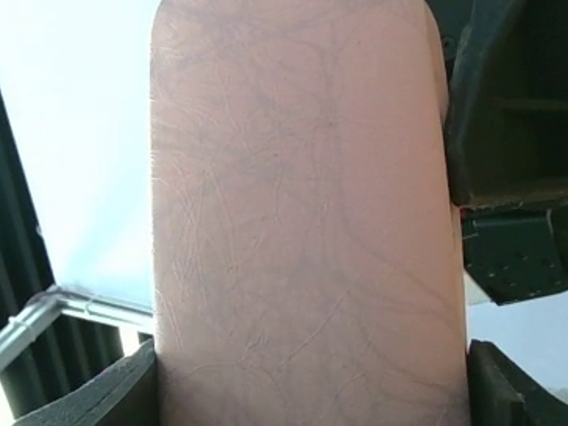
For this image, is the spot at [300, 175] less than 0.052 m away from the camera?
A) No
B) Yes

A

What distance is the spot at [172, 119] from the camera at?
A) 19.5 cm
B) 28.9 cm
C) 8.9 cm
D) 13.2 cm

D

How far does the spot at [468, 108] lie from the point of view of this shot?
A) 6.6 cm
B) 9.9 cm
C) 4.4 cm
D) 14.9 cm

D

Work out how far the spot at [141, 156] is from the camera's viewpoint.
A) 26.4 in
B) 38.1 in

B

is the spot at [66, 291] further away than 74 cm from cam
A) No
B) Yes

B

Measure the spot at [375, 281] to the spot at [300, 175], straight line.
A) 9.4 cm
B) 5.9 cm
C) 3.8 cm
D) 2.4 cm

D

